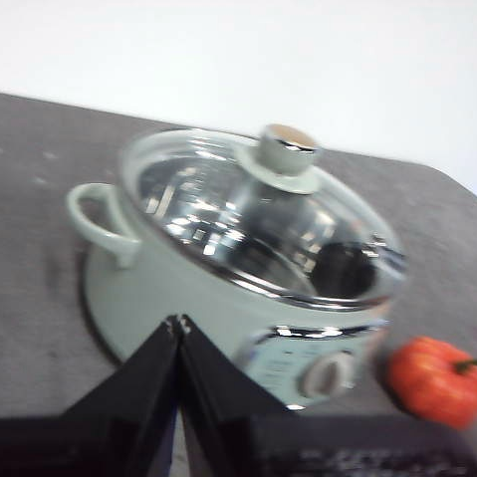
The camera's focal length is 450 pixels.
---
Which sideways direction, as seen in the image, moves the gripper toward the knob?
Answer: Right.
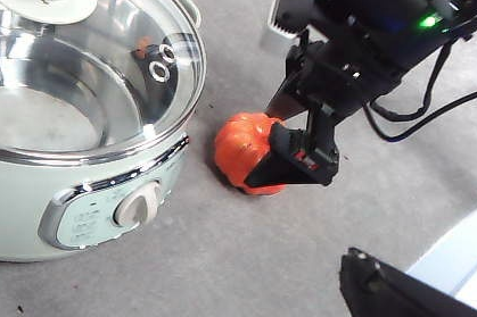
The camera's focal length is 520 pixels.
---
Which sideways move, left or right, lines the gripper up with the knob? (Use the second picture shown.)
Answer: Left.
